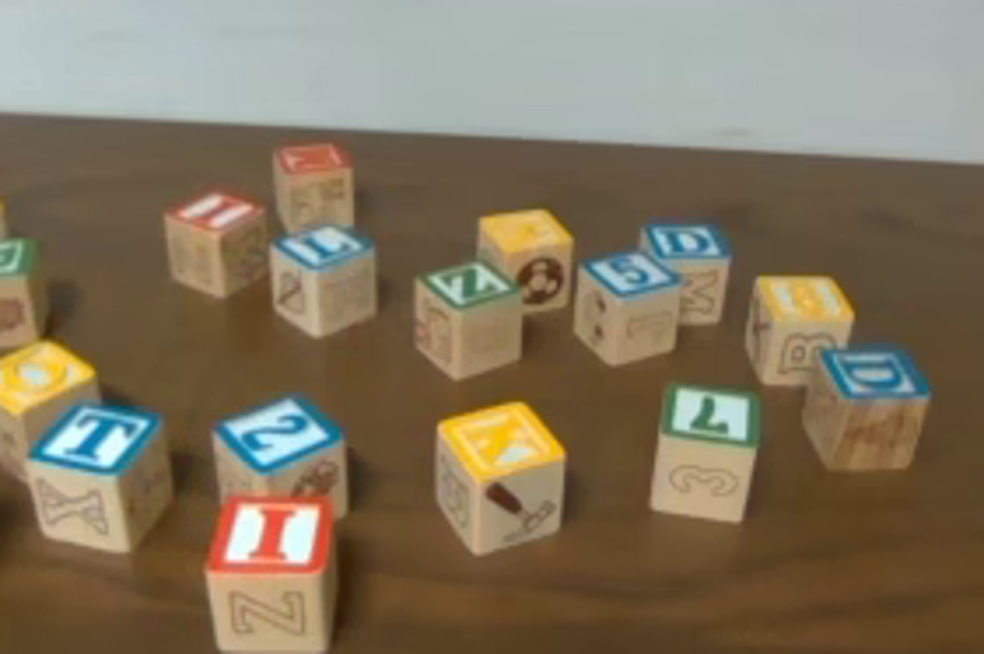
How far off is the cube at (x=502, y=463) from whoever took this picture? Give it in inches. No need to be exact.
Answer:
Around 13 inches
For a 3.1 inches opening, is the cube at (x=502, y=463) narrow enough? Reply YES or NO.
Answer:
YES
